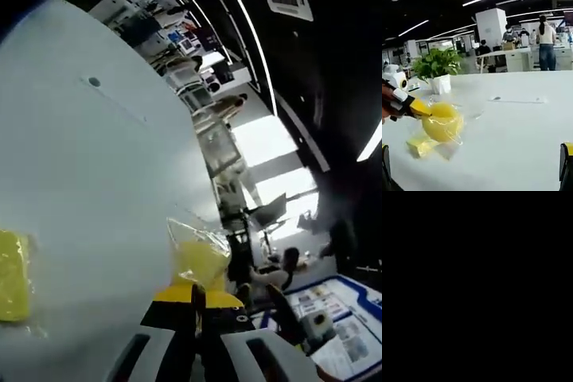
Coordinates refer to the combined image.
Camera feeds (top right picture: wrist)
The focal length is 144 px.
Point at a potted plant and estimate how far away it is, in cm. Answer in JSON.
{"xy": [436, 66], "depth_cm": 90.8}
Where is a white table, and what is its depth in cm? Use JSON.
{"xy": [542, 134], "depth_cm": 39.1}
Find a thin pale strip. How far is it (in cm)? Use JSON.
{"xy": [518, 99], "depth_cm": 69.4}
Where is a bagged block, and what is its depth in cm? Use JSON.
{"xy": [420, 145], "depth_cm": 38.8}
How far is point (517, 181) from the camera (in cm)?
25.0
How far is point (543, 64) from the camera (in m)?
2.577
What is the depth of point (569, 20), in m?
2.403
